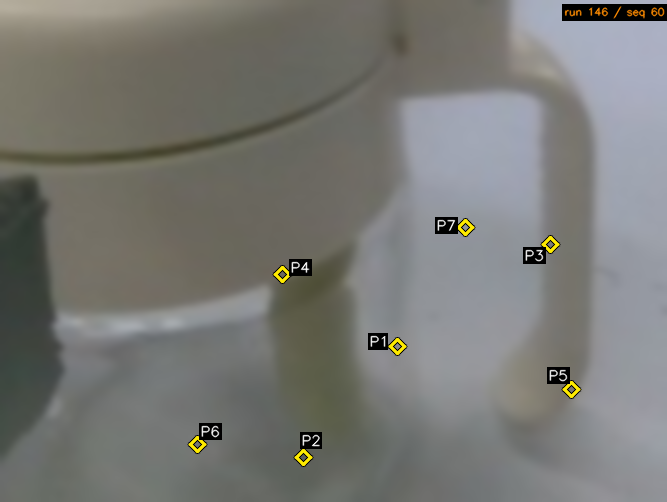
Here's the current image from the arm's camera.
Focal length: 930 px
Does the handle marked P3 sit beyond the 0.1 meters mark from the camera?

Yes

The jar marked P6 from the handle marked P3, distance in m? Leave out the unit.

0.089

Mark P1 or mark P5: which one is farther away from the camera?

mark P1

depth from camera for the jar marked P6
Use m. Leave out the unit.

0.206

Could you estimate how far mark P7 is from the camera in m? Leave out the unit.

0.263

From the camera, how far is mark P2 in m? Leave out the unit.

0.201

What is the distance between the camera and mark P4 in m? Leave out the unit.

0.134

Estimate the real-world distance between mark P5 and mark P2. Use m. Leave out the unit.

0.058

